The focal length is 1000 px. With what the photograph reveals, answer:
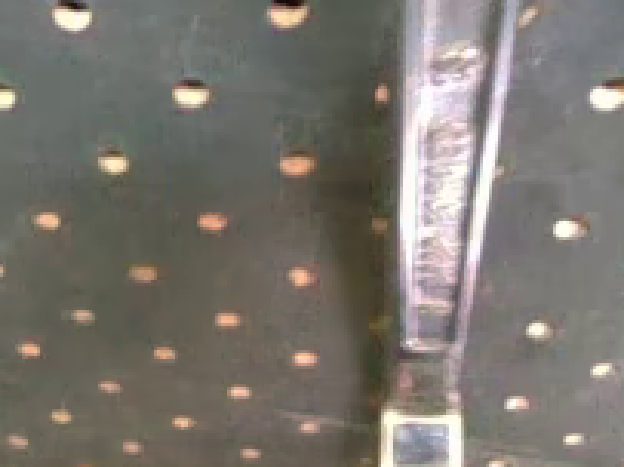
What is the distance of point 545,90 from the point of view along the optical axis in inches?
5.09

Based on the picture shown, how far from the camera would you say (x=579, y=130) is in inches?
5.29

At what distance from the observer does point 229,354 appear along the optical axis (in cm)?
18.3

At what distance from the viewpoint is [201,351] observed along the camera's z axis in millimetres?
182

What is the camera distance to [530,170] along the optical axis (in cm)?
14.0

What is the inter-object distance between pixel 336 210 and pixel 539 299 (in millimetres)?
38

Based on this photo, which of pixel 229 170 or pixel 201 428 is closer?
pixel 229 170

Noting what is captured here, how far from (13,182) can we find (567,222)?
8.1 cm

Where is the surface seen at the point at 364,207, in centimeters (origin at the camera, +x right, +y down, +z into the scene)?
(0.7, -0.4, 14.9)

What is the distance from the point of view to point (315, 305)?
16.9 centimetres

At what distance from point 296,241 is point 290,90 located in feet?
0.10

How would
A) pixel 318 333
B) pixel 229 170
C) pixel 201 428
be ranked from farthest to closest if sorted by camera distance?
pixel 201 428, pixel 318 333, pixel 229 170

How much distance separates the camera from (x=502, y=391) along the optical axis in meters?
0.19

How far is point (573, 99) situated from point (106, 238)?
0.236 feet

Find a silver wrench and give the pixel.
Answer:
(434,201)

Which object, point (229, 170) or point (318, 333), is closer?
point (229, 170)

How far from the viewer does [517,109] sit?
13.2 cm

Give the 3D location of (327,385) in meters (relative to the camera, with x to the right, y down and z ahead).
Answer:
(0.003, 0.029, 0.189)
